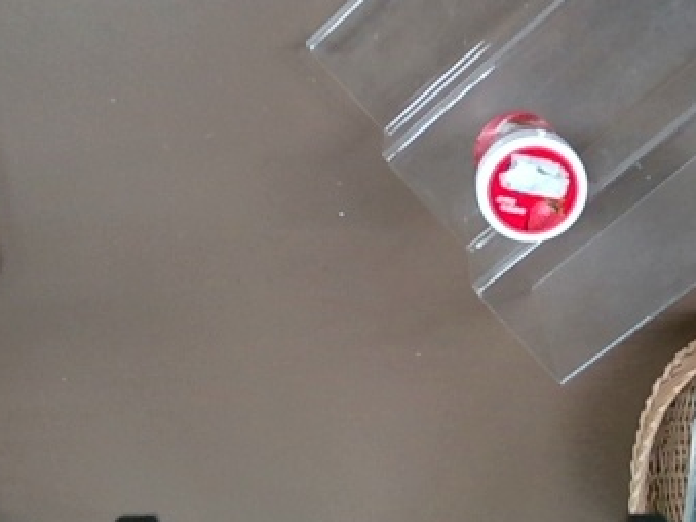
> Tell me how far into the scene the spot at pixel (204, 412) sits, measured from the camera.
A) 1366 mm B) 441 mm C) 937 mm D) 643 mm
D)
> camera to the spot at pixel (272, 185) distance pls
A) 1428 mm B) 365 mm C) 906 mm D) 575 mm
D)
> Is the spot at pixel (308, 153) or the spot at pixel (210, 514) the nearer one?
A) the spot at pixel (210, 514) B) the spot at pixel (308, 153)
B)
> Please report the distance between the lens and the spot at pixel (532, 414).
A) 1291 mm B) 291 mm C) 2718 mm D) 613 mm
D)
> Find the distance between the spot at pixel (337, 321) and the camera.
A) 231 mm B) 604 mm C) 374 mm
B)
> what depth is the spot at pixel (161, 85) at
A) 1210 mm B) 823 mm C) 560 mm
C)
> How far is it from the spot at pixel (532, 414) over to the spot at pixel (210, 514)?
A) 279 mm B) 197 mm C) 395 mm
A)
